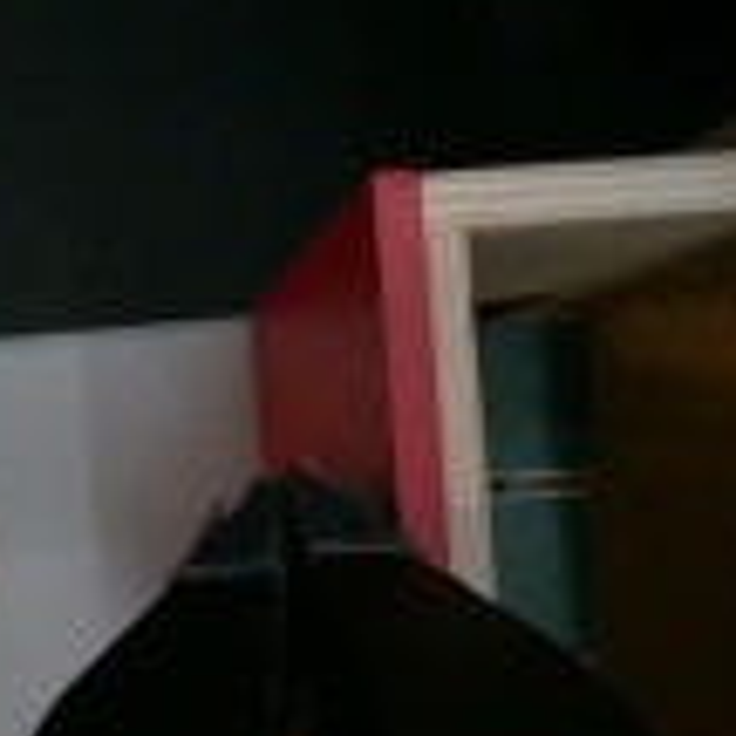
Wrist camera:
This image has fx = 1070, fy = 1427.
Q: Please compare the surface at x=207, y=439 and the surface at x=235, y=650 and say which is nearer to the camera. Use a full sentence.
A: Depth-wise, of the surface at x=207, y=439 and the surface at x=235, y=650, the nearer is the surface at x=235, y=650.
Q: From where this photo was taken, how far away is the surface at x=187, y=23? Answer in millimeters. Use a full sentence.
A: From where the picture was taken, the surface at x=187, y=23 is about 227mm away.
Q: How much farther from the camera is the surface at x=126, y=569 than the surface at x=446, y=705? Answer in millimeters. Use a full sentence.
A: The difference in camera distance, the surface at x=126, y=569 minus the surface at x=446, y=705, is 122mm.
Q: Give me the depth of the surface at x=350, y=582. Answer in millimeters. Use a full sentence.
A: The photo places the surface at x=350, y=582 at a depth of 109mm.
Q: Say the depth of the surface at x=350, y=105. Answer in millimeters. Use a full sentence.
A: From the viewpoint of this photo, the surface at x=350, y=105 is 237mm away.
Q: Checking: how far is the surface at x=446, y=705 from the surface at x=235, y=650? Answer in millimeters. Use a full sentence.
A: The distance separating the surface at x=446, y=705 and the surface at x=235, y=650 is roughly 20mm.
